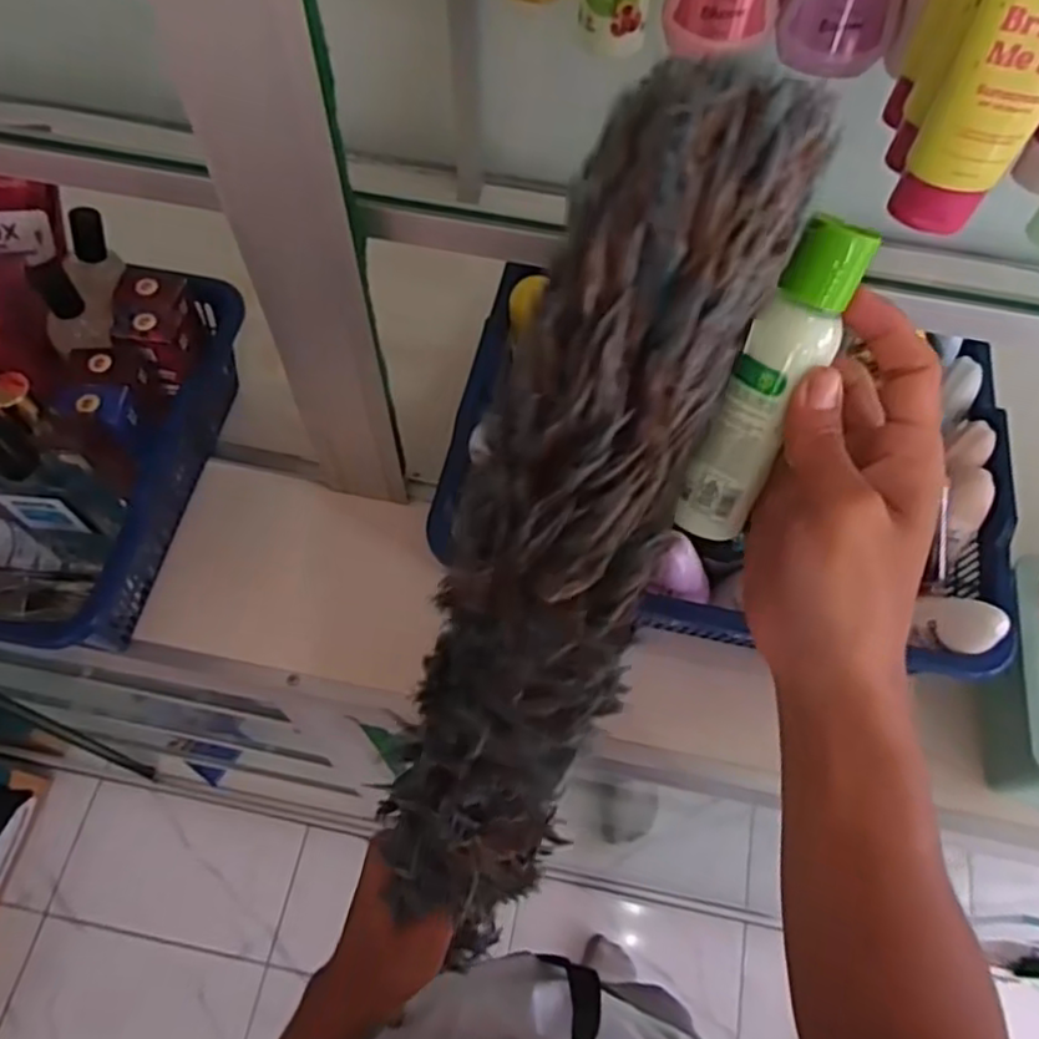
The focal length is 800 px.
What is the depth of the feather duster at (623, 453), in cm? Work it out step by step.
Edge pixels: (746, 61), (416, 919)
Real size ≈ 37.8 cm
Size in the image = √((746 − 416)² + (919 − 61)²) = 919 px
Depth = focal length × real size ÷ size in the image = 800 × 37.8 ÷ 919 = 32.9 cm
